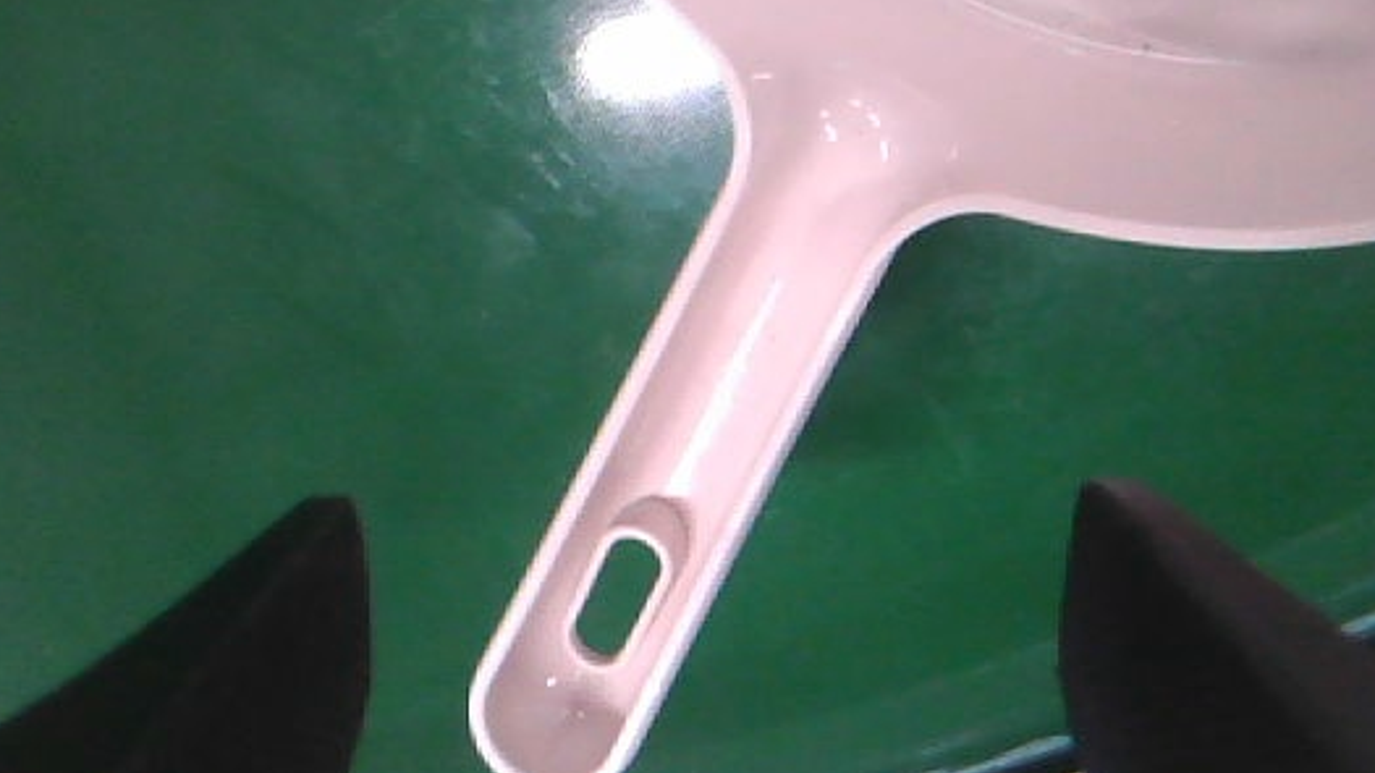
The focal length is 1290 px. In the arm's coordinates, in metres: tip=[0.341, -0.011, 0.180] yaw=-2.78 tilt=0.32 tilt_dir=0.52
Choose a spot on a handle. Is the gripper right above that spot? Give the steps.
Handle: at (810, 218)
Spot straight below the gripper: (889, 226)
Error right in the picture ≈ -0.014 m
Error up in the picture ≈ -0.003 m
Picture right, in the arm's axes = (cos(yaw), sin(yaw)) = (cos(-2.78), sin(-2.78)) = (-0.935, -0.354)
Picture up, in the arm's axes = (-sin(yaw), cos(yaw)) = (0.354, -0.935)
Move = error right × picture right + error up × picture up = -0.014 × (-0.935, -0.354) + (-0.003) × (0.354, -0.935) = (0.012, 0.008) m
Goal = tip + move = (0.341, -0.011) + (0.012, 0.008) = (0.353, -0.003) m
Distance to move = √(0.012² + 0.008²) = 0.014 m
Lined up (within 0.02 m)? 0.014 < 0.02, so yes
